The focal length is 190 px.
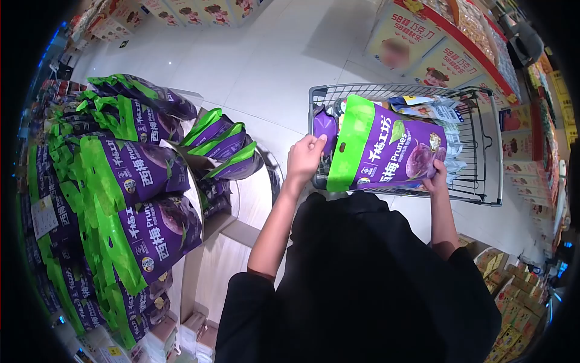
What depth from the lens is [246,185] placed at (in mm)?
788

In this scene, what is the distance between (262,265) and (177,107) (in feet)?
1.69

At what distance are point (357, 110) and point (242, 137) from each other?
416 mm

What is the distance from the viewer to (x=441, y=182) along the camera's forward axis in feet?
1.21

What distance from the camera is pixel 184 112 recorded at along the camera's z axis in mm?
508

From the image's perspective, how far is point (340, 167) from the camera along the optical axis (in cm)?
36.6

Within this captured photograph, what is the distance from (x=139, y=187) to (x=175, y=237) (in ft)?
0.45

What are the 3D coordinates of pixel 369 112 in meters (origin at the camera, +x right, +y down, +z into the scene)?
(0.122, -0.124, 0.287)

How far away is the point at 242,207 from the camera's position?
0.79 m

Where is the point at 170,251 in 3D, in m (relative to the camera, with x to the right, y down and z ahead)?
(-0.276, 0.143, 0.313)

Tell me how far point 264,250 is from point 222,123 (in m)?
0.44

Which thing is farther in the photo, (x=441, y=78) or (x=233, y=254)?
(x=441, y=78)

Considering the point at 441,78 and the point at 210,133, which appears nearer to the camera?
the point at 210,133

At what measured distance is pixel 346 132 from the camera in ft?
1.06

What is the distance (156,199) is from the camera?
0.32m

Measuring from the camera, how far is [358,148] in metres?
0.33

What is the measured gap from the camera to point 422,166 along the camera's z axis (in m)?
0.35

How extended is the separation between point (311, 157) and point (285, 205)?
0.11 metres

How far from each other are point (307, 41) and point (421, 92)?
3.597 feet

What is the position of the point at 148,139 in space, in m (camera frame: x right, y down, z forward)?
(-0.431, -0.131, 0.393)
